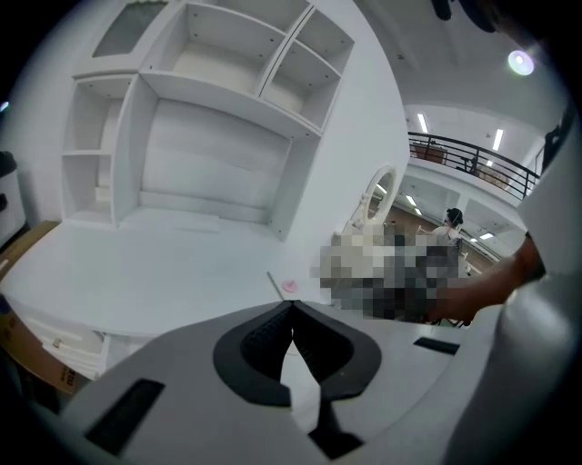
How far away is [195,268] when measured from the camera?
1.064 ft

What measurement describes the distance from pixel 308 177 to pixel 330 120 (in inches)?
10.77

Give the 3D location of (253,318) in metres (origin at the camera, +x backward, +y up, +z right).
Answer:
(-0.072, -0.050, -0.021)

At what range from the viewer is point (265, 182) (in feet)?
2.396

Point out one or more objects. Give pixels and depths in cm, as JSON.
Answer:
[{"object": "stick", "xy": [274, 282], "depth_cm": 38.7}]

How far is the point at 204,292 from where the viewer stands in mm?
271

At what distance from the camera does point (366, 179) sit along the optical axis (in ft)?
3.762

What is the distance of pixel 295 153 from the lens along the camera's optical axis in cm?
65.0

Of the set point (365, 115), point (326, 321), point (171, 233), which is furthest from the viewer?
point (365, 115)

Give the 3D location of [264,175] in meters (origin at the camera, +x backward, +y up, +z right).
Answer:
(-0.709, 0.315, -0.137)

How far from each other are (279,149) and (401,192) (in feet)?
17.488

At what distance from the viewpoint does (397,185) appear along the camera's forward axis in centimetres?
152.9

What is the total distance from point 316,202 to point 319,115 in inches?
22.86

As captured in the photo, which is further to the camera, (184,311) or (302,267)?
(302,267)

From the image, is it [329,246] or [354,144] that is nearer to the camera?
[354,144]

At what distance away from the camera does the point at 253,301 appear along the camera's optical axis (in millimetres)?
304

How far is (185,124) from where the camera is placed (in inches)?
16.45

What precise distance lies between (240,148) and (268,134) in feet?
0.534
